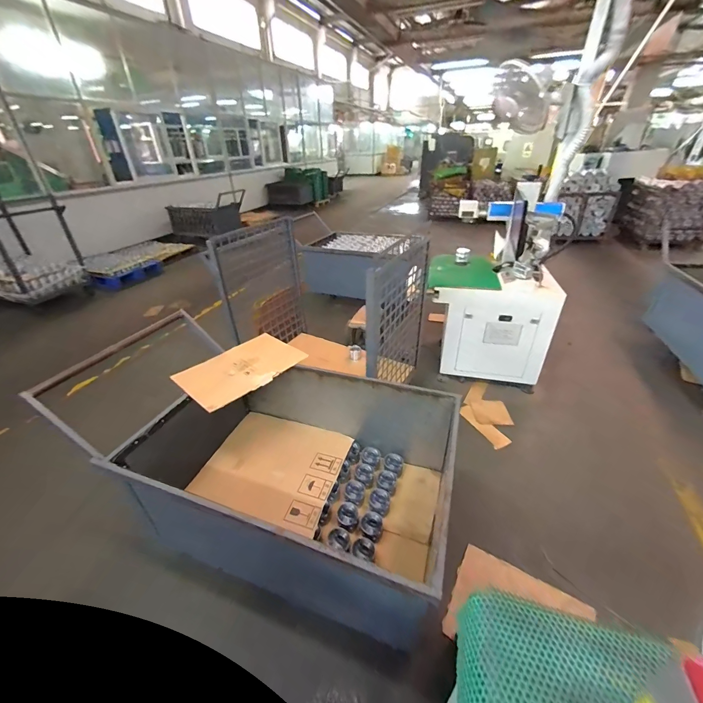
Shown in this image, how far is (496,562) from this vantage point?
57.72 inches

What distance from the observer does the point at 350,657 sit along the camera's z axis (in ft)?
3.449

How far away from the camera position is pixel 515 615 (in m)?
0.645

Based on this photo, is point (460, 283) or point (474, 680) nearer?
point (474, 680)

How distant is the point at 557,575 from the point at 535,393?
4.181 feet

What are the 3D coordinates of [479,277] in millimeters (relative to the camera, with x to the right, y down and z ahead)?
(976, -563, 2462)

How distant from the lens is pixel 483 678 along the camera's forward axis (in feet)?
1.877

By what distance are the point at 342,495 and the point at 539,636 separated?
0.928 metres

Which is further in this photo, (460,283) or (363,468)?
(460,283)

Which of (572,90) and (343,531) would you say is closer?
(343,531)

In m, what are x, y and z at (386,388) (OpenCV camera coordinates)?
(0.165, 0.174, 1.517)

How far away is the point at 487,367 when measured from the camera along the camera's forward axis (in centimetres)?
247.3

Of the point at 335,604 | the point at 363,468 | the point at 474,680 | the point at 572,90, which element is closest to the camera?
the point at 474,680

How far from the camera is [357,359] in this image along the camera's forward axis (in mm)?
2479

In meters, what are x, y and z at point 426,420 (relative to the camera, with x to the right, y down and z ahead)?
(0.353, 0.322, 1.511)

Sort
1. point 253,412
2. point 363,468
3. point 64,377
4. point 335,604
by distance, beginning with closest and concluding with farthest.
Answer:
point 335,604 < point 64,377 < point 363,468 < point 253,412

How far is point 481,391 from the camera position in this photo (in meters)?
2.475

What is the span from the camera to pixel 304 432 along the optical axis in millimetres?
1676

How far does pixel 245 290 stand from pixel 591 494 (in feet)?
8.113

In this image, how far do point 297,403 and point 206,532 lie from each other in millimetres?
733

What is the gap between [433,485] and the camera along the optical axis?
149.9 centimetres

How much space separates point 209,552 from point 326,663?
509 millimetres

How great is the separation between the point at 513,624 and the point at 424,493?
2.875 feet
